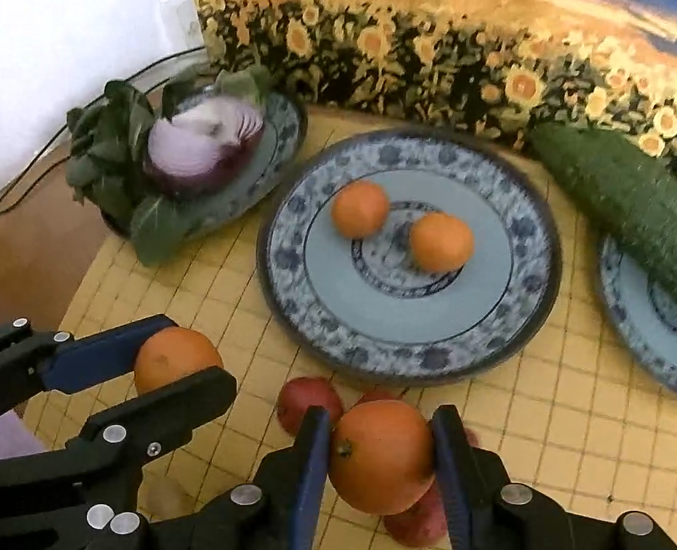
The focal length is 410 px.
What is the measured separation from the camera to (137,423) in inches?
4.01

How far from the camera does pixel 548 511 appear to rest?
0.063 meters

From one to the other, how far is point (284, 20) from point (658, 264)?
310 mm

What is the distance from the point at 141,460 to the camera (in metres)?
0.097

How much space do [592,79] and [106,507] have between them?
312 millimetres

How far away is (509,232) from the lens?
23.5cm

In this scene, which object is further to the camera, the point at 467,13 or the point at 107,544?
the point at 467,13

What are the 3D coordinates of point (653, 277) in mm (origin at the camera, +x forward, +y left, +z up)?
(189, -185, 3)

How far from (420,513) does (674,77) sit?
0.952 feet

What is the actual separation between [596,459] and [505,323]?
0.092 meters

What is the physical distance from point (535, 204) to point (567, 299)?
62mm

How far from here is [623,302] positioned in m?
0.203

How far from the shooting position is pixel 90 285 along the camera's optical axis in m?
0.269

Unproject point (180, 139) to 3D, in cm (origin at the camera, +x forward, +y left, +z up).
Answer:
(24.5, 10.5, 9.0)

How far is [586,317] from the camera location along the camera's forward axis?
20.8 cm

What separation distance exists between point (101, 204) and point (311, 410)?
8.79 inches

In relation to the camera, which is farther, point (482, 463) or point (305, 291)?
point (305, 291)

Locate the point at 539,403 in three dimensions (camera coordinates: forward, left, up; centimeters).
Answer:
(18.9, -10.6, -6.7)

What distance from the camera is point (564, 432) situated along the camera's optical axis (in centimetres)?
17.9

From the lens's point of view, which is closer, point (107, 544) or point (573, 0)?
point (107, 544)

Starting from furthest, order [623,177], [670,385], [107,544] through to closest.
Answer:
[623,177] → [670,385] → [107,544]

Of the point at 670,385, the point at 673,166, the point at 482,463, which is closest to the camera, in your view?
the point at 482,463

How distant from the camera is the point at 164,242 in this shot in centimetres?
24.0
